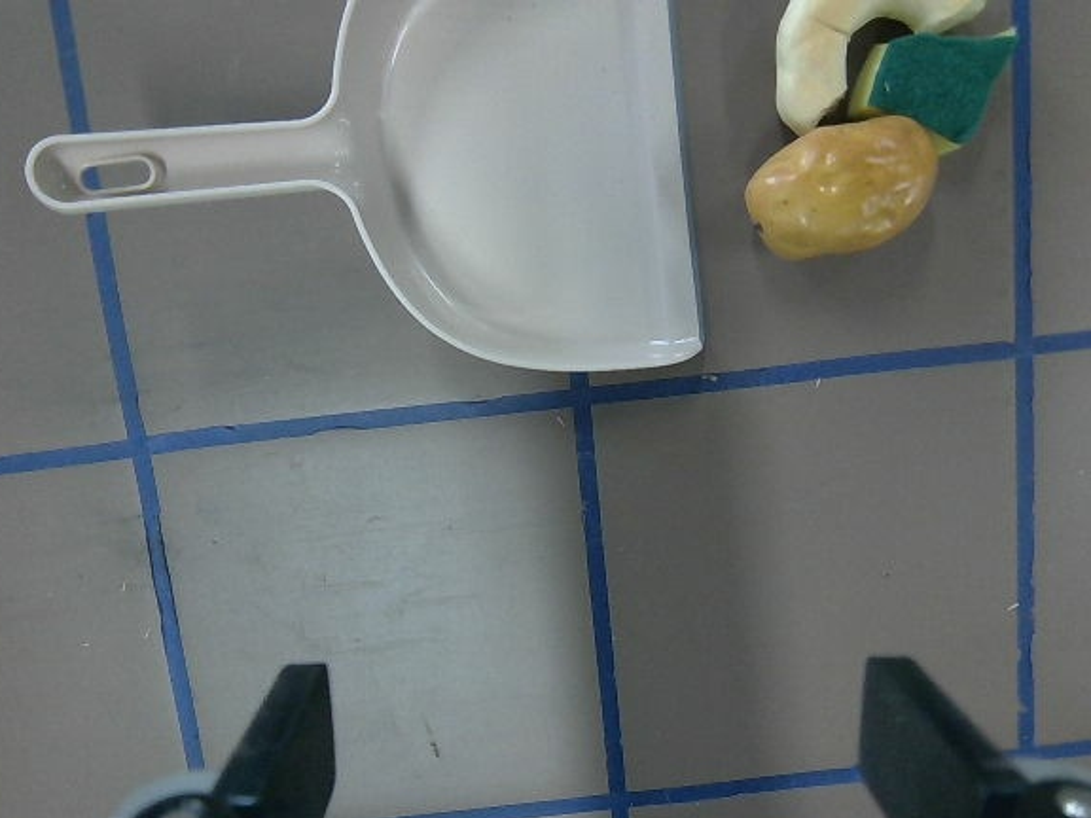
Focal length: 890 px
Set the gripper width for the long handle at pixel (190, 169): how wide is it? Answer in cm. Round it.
3 centimeters
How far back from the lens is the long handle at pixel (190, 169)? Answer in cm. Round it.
38 centimeters
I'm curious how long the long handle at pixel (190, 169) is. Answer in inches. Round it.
5 inches
